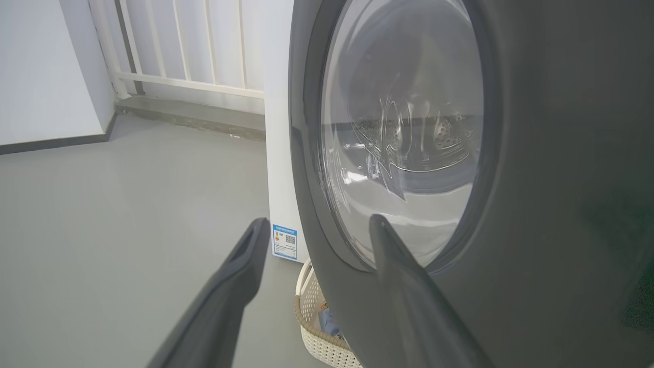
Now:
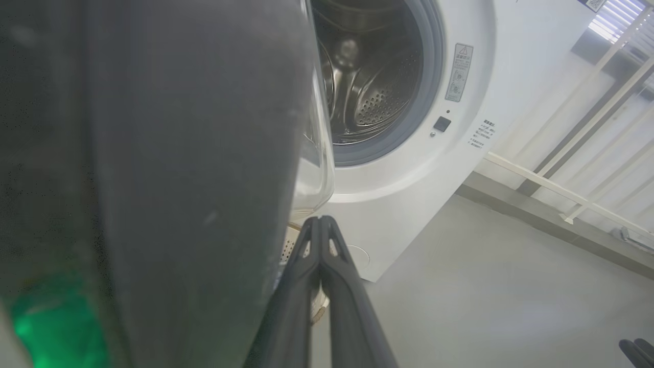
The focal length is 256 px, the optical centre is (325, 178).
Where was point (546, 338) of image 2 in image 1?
out of view
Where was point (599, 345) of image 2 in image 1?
out of view
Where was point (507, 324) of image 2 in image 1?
out of view
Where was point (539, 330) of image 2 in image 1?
out of view
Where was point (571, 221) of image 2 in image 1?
out of view
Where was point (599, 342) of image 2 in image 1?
out of view
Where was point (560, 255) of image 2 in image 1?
out of view
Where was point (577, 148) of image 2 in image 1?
out of view
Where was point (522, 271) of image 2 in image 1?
out of view
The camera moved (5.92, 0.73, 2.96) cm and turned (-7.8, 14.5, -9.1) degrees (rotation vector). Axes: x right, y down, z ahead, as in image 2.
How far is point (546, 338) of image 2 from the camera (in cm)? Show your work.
Same point in image 1: out of view, so can't triangulate
Depth ≈ 74.6 cm
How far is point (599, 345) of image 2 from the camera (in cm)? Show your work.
Same point in image 1: out of view, so can't triangulate
Depth ≈ 80.4 cm
